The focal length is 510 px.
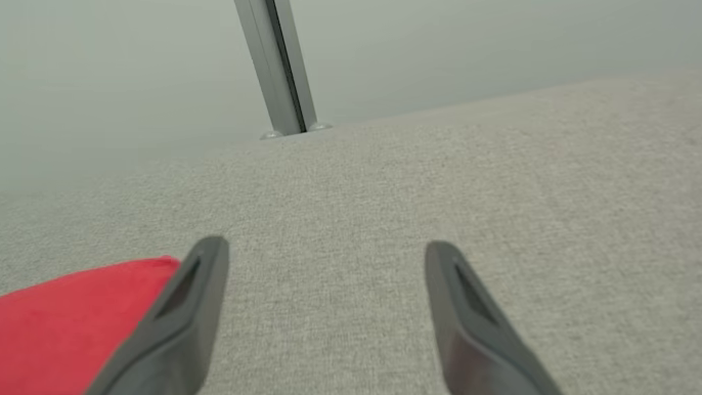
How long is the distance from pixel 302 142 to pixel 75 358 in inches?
9.49

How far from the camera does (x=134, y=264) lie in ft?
0.69

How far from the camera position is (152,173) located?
1.268 feet

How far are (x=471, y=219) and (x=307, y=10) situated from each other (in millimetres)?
456

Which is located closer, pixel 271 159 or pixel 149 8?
pixel 271 159

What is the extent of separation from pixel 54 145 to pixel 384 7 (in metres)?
0.51

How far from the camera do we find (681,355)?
0.17m

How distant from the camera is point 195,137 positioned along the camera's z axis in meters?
0.71

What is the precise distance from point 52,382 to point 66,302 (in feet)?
0.14

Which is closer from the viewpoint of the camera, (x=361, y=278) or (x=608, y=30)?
(x=361, y=278)

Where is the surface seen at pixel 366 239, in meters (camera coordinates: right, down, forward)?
(0.008, 0.021, 0.251)

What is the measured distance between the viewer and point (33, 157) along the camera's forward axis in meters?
0.73

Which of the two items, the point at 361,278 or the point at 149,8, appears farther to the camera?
the point at 149,8

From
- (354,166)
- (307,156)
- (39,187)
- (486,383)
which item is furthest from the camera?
(39,187)

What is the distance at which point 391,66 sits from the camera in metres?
0.66

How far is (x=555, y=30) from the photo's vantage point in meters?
0.63

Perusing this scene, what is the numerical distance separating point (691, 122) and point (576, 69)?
0.38 m

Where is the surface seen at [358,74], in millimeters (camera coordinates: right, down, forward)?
(9, -161, 663)

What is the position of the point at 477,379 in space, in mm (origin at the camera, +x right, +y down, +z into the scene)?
(20, 29, 78)

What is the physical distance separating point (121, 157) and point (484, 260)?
0.64 meters

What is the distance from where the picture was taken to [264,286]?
23.4cm

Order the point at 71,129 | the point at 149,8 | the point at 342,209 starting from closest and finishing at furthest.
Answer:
the point at 342,209
the point at 149,8
the point at 71,129

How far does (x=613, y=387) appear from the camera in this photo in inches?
6.47
